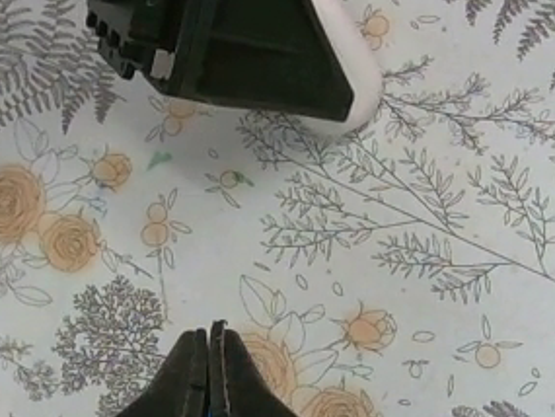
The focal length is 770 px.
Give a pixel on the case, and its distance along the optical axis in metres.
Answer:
(349, 69), 0.312 metres

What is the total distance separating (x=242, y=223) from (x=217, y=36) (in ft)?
0.336

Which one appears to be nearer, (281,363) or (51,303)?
(281,363)

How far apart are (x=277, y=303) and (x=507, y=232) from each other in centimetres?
9.8

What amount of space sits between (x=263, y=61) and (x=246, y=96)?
0.045 ft

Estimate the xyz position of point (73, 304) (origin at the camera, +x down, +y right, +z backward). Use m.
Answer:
(0.045, -0.095, -0.346)

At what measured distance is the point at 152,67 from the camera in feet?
0.835

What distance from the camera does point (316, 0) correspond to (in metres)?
0.311

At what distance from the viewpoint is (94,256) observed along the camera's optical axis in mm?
350

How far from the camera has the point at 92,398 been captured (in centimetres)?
33.4

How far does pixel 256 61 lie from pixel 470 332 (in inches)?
5.36

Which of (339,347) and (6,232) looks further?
(6,232)

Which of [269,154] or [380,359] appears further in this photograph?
[269,154]

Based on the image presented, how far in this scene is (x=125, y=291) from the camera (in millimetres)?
342

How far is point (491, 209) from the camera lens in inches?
12.54

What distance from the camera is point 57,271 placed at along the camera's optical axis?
351 mm

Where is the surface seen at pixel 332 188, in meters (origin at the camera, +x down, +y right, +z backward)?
(-0.008, 0.023, -0.334)

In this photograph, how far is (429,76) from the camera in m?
0.337
